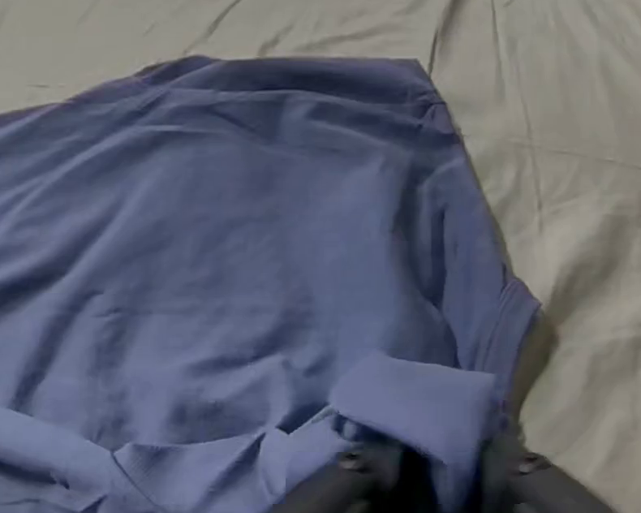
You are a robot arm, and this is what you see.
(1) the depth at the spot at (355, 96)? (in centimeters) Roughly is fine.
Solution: 28 cm.
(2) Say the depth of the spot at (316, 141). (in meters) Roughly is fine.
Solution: 0.27 m.
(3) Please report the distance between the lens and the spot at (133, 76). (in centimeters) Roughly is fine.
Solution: 30 cm.
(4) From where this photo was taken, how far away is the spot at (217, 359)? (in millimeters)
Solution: 203 mm.
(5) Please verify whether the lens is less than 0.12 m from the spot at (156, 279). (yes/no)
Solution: No.
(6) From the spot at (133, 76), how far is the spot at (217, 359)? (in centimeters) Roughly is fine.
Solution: 22 cm.
